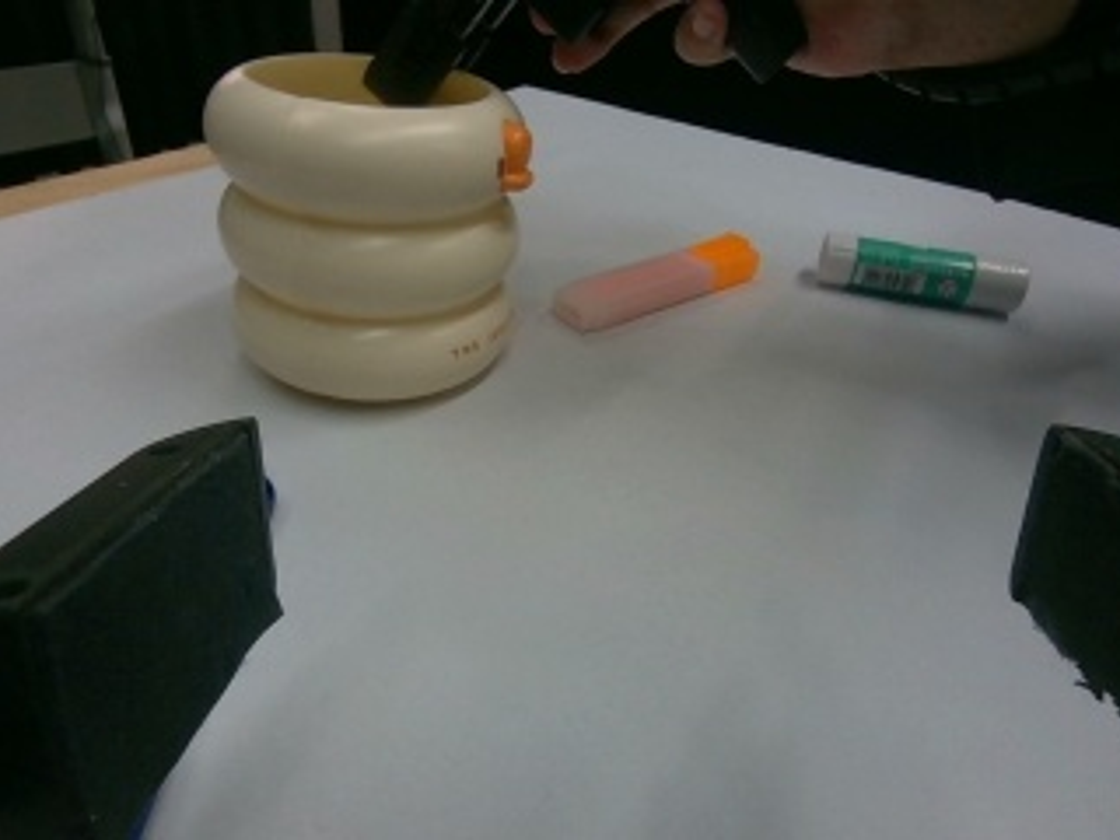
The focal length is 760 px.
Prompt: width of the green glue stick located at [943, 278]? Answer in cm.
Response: 3 cm

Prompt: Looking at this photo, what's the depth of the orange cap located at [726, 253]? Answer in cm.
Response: 37 cm

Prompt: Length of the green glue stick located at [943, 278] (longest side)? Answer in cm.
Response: 10 cm

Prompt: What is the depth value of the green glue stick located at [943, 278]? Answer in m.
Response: 0.37 m

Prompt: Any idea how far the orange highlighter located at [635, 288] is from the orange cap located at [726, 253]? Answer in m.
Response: 0.06 m

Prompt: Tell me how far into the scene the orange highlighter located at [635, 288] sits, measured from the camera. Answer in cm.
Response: 34 cm

